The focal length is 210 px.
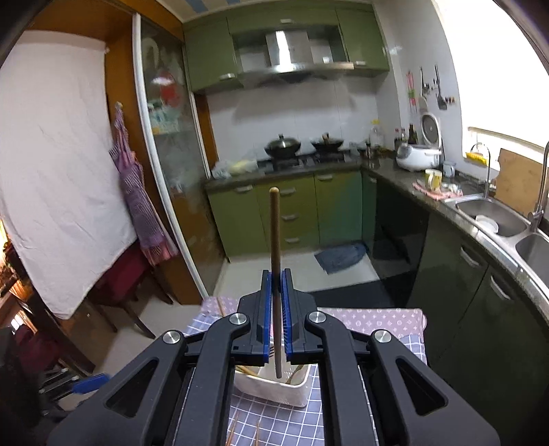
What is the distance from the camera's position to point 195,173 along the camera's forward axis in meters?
1.56

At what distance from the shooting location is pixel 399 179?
105.6 centimetres

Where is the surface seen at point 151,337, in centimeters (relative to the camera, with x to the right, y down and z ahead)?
(-92.3, 84.4, 125.2)

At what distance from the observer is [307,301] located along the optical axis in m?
0.09

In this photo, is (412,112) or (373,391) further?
(412,112)

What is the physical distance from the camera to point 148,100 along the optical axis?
925mm

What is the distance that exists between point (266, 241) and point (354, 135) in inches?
55.52

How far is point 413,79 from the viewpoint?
43.75 inches

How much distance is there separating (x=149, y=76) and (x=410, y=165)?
1766 mm

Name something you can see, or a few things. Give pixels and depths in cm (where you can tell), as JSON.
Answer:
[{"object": "holder", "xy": [274, 391], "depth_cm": 24.2}, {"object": "chopstick", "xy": [275, 240]}]

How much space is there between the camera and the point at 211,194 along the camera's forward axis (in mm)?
1683

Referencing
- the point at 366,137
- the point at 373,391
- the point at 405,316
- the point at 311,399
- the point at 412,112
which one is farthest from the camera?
the point at 366,137

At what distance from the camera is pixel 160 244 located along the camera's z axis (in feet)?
4.03

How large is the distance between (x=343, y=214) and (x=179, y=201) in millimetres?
1299

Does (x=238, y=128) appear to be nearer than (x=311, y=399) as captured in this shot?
No

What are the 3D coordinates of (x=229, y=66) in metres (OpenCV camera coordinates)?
(-0.355, -1.324, 1.348)

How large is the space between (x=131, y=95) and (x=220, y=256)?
59.32 inches

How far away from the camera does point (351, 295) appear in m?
1.40
